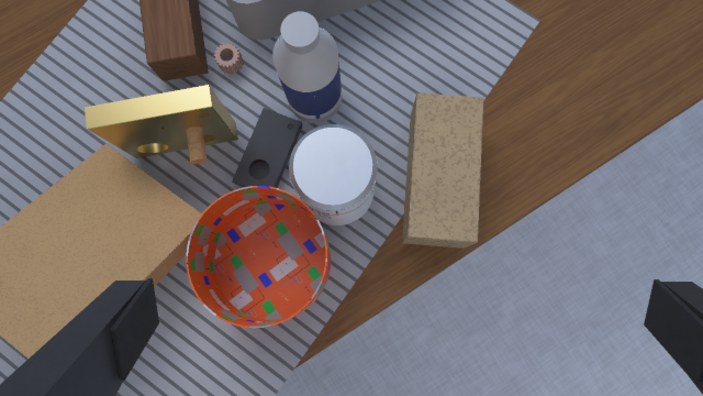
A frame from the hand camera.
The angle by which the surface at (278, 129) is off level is 0°.
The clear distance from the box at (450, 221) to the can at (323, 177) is 0.032m.
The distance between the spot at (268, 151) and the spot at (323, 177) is 0.125m.
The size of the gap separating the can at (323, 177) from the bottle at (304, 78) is 0.038m.
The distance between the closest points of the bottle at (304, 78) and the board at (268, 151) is 0.005m.
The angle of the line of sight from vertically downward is 10°.
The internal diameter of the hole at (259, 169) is 0.021m.
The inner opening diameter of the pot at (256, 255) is 0.117m.
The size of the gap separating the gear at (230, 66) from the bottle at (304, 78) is 0.057m.
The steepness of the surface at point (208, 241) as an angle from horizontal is 89°.
